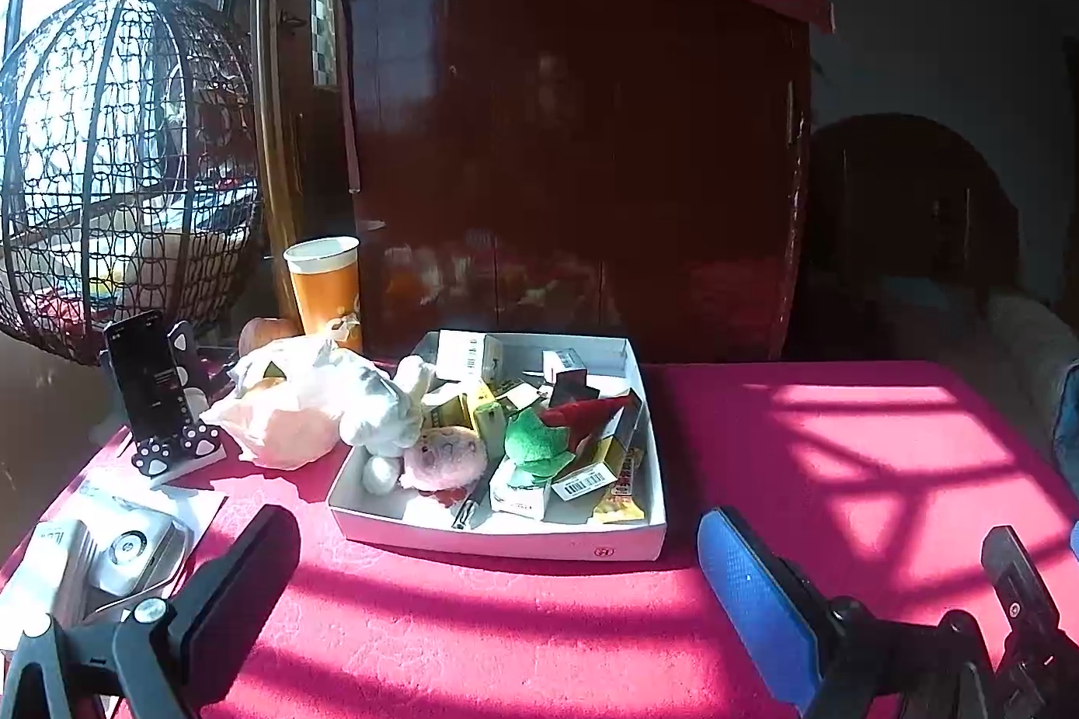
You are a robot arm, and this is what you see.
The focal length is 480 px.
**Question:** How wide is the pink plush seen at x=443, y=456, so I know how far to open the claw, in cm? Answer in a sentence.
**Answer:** For the pink plush seen at x=443, y=456, the width is 7.0 cm.

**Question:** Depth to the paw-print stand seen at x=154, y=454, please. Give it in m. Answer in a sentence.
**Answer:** From the lens, the paw-print stand seen at x=154, y=454 is about 0.388 m away.

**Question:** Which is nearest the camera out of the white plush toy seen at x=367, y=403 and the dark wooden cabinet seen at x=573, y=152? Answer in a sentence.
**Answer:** Comparing the white plush toy seen at x=367, y=403 and the dark wooden cabinet seen at x=573, y=152, the smaller distance from the camera belongs to the white plush toy.

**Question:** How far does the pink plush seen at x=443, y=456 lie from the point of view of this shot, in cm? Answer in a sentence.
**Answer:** The pink plush seen at x=443, y=456 lies at roughly 38.8 cm from the camera.

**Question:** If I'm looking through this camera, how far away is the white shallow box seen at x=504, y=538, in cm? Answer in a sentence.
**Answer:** Relative to the camera, the white shallow box seen at x=504, y=538 sits at a depth of 31.6 cm.

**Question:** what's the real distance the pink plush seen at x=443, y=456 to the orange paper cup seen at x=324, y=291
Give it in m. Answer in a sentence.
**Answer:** The vector from the pink plush seen at x=443, y=456 to the orange paper cup seen at x=324, y=291 has a length of 0.239 m.

